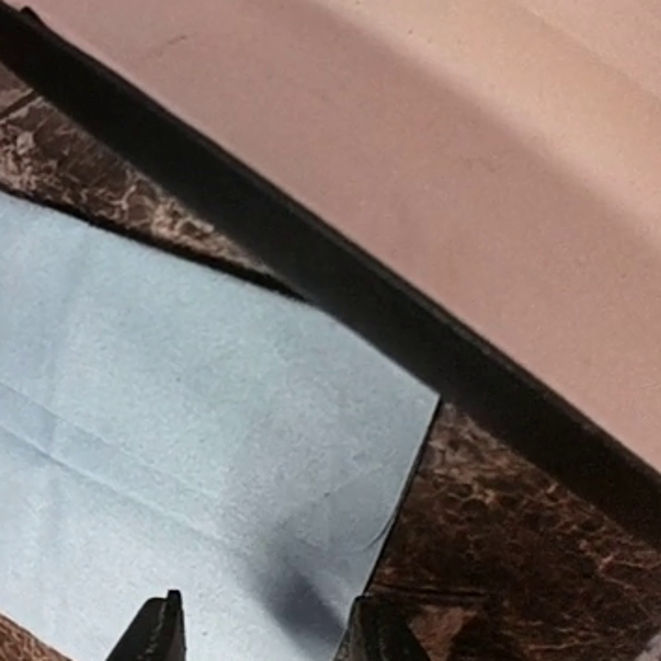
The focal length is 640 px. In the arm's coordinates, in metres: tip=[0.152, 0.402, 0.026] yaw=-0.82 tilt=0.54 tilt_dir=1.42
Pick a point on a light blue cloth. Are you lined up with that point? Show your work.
Light blue cloth: pixel (114, 425)
Spot straight below the gripper: (296, 585)
Error right in the image ≈ -0.037 m
Error up in the image ≈ 0.028 m
Image right, in the arm's axes = (cos(yaw), sin(yaw)) = (cos(-0.82), sin(-0.82)) = (0.682, -0.731)
Image up, in the arm's axes = (-sin(yaw), cos(yaw)) = (0.731, 0.682)
Move = error right * image right + error up * image up = -0.037 * (0.682, -0.731) + 0.028 * (0.731, 0.682) = (-0.005, 0.046) m
Target = tip + move = (0.152, 0.402) + (-0.005, 0.046) = (0.147, 0.448) m
Length of the move = sqrt((-0.005)^2 + 0.046^2) = 0.046 m
Lined up (within 0.02 m)? 0.046 >= 0.02, so no
